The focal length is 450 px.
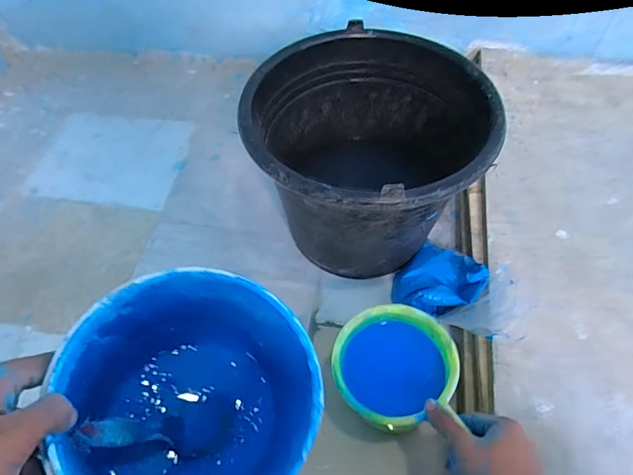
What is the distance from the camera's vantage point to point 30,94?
0.927m

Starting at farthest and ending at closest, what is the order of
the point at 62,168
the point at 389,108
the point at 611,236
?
the point at 62,168 → the point at 389,108 → the point at 611,236

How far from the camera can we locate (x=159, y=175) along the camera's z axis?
81.8 cm

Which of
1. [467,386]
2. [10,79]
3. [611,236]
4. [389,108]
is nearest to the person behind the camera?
[467,386]

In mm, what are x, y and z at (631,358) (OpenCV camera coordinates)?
(371, 143, 536)

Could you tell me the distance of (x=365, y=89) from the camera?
27.80 inches

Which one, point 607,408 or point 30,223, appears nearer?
point 607,408

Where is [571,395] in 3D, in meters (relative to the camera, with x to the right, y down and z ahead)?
(0.288, 0.178, 0.514)

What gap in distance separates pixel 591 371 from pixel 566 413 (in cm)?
6.3

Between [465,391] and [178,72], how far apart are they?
2.781 feet

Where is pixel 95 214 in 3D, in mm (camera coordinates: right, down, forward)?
(-373, -39, 768)

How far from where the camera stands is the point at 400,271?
2.259 feet

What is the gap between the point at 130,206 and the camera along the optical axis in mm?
787

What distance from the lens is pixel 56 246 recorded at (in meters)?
0.697

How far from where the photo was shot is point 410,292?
2.074 feet

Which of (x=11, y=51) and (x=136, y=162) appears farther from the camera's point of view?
(x=11, y=51)

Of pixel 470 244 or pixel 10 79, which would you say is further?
pixel 10 79

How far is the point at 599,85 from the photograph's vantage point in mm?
806

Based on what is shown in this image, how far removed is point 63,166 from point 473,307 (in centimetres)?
74.5

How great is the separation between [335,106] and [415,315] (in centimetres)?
36.4

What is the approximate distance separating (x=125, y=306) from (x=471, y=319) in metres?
0.428

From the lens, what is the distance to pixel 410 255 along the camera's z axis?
67.7 cm

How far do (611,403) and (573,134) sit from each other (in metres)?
0.434
